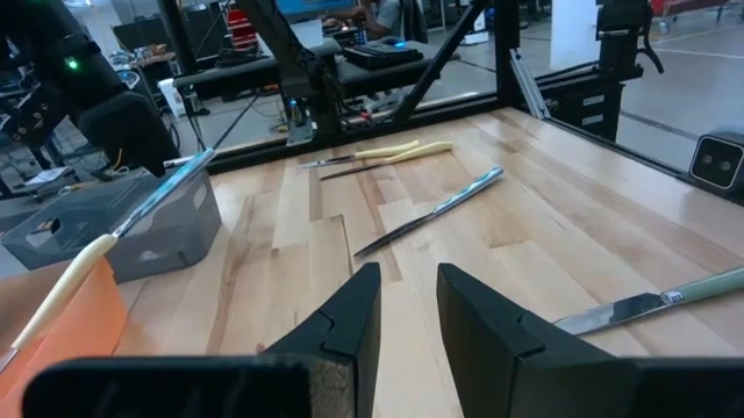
Query: Does the knife @ (631, 308) appear on the right-hand side relative to the gripper?
Result: Yes.
Query: Say whether the arm needs to shift left or right to align with the grey bin @ (166, 244).
Result: left
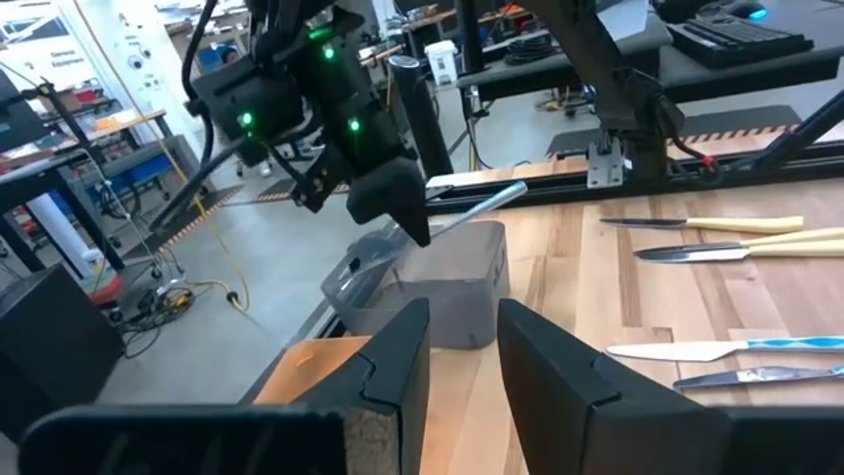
Query: Does the blade @ (693, 350) appear on the right-hand side relative to the gripper?
Result: Yes.
Query: Say whether the arm needs to shift left or right to align with the silver metal knife @ (766, 374).
Result: right
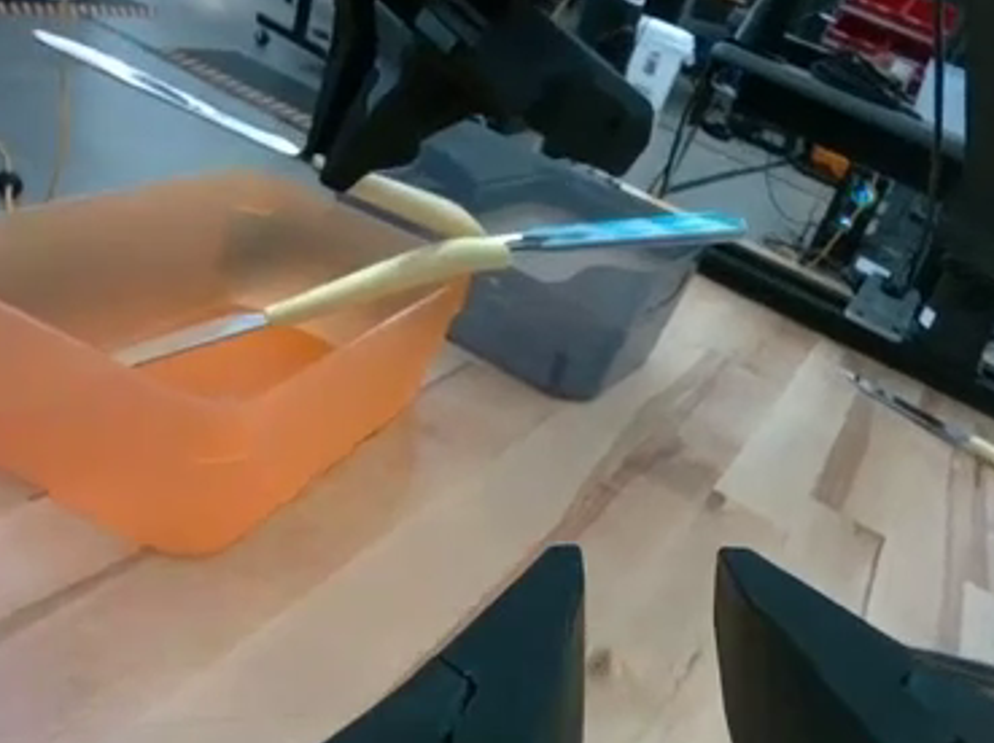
Query: Does the orange bin @ (173, 445) appear on the right-hand side relative to the gripper?
Result: No.
Query: Say whether the arm needs to shift left or right to align with the grey bin @ (569, 332).
Result: left
